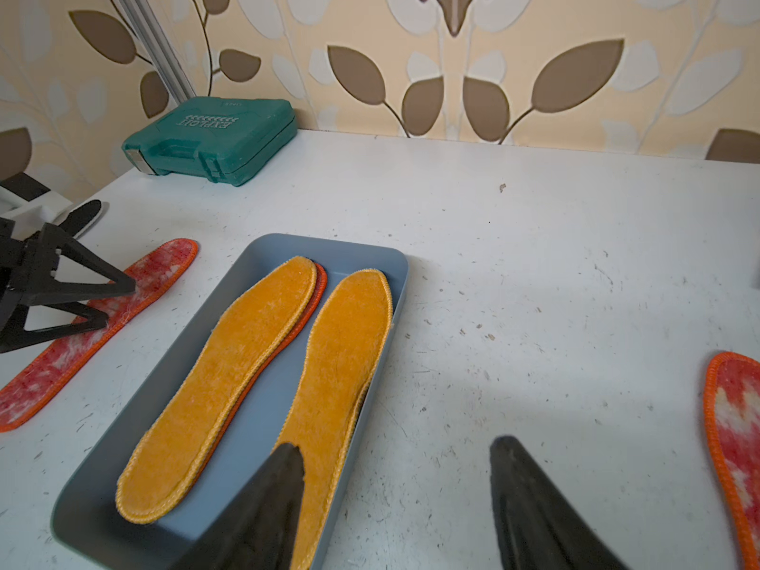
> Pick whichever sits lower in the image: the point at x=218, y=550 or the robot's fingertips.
The point at x=218, y=550 is lower in the image.
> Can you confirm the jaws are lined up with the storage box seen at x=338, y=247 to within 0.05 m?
No.
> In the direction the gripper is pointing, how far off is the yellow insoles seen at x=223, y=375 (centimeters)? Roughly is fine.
Close to 16 cm.
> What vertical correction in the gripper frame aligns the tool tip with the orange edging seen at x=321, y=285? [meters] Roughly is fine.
You'd move 0.07 m down.
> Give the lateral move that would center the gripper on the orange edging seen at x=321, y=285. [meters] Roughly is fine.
Something like 0.08 m left.
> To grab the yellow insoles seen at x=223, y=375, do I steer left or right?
Going by the photo, left.
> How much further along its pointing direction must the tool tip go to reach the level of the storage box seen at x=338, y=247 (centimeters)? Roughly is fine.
26 cm ahead.
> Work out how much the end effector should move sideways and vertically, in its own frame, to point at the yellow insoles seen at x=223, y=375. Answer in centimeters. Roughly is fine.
Go 15 cm left and 11 cm down.
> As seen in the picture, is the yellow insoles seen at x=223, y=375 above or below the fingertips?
In the picture, the yellow insoles seen at x=223, y=375 is above the fingertips.
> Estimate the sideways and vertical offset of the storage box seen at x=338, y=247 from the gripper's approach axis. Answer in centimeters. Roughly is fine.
Shift 6 cm left and 4 cm down.
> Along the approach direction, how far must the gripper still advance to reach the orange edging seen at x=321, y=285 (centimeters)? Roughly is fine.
Roughly 25 cm.
